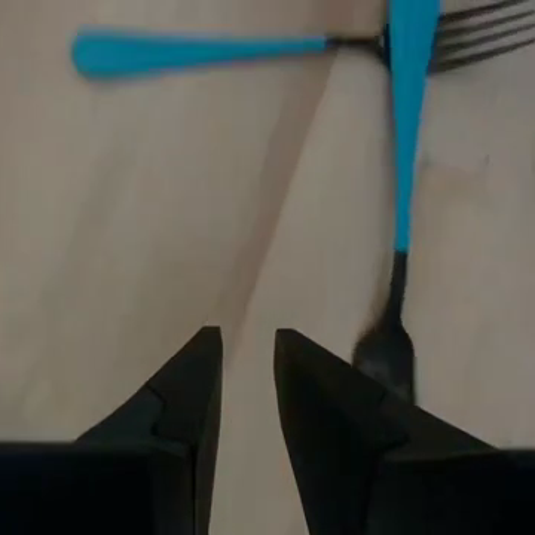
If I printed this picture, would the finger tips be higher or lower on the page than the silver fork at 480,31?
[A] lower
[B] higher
[A]
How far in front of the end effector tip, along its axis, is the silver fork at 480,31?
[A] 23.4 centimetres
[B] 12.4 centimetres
[B]
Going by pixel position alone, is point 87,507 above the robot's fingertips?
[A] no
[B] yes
[A]
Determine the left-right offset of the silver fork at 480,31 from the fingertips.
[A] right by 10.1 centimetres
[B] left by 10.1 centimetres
[A]
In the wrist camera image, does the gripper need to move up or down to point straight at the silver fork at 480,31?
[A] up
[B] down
[A]
